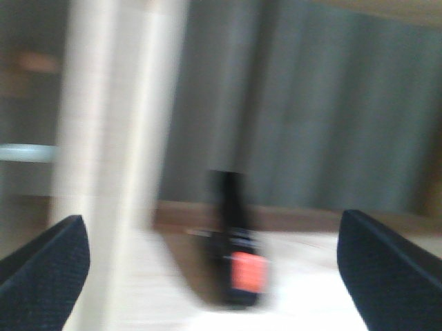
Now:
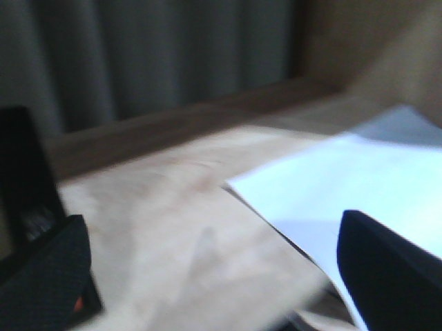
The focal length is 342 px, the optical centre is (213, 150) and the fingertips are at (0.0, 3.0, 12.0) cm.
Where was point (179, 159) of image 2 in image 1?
[307, 241]
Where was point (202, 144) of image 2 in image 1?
[325, 237]
